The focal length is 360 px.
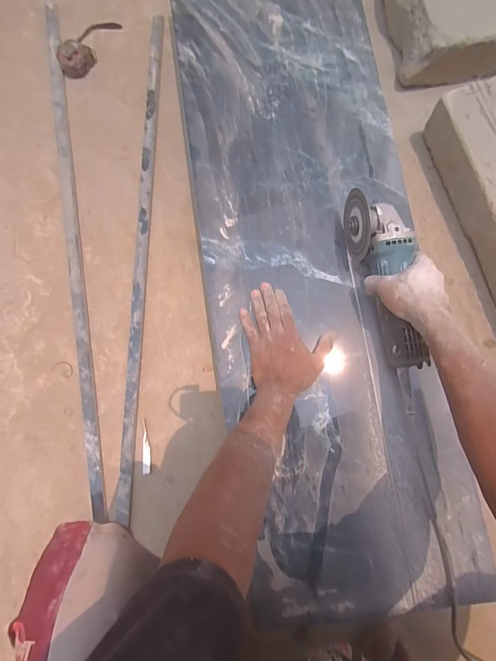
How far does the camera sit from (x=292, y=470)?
1.792ft

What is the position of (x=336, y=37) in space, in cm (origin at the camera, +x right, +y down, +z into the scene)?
(16.3, -53.7, 65.0)

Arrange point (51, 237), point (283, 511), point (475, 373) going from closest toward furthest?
point (475, 373) < point (283, 511) < point (51, 237)

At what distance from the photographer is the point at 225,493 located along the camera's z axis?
334mm

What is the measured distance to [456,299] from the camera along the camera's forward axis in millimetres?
680

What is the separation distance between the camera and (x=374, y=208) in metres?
0.523

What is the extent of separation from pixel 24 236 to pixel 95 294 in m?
0.206

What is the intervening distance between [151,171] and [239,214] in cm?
27.2

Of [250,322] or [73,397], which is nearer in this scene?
[250,322]

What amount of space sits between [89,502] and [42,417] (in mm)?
186

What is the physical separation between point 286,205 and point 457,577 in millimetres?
620

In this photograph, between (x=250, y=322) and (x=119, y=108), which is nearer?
(x=250, y=322)

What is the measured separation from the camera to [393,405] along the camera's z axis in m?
0.551

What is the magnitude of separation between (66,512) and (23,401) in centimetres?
22.7

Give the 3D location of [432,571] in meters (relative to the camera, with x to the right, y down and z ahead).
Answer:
(0.268, 0.350, 0.517)

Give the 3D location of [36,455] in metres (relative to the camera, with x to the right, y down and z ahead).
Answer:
(-0.405, 0.241, 0.682)

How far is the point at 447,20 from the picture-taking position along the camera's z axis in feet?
2.136

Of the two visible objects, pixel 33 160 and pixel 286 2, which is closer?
pixel 286 2

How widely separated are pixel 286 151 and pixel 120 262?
39.0 cm

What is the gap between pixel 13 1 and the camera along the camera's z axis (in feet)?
2.724

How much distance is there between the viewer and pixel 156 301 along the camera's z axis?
716 millimetres

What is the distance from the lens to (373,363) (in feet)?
1.849

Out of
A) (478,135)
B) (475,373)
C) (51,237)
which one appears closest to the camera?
(475,373)
